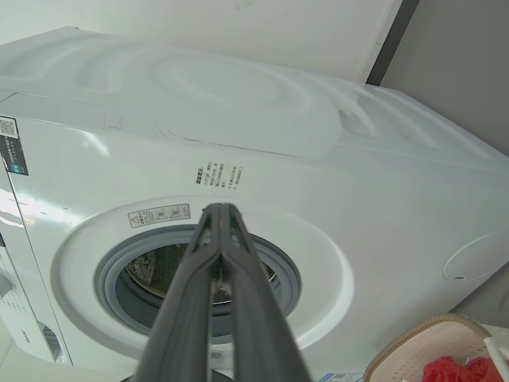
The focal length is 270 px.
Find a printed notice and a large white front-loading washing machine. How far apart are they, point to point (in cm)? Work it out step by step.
Printed notice: at (217, 175), depth ≈ 29.8 cm
Large white front-loading washing machine: at (86, 133), depth ≈ 26.8 cm
Offset in the image plane ≈ 13.4 cm
Depth offset = 29.8 − 26.8 = 3.0 cm
Total distance = √(offset in the image plane² + depth offset²) = √(13.4² + 3.0²) = 13.7 cm
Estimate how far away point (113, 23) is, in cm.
73.0
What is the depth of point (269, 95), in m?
0.474
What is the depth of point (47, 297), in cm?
44.3
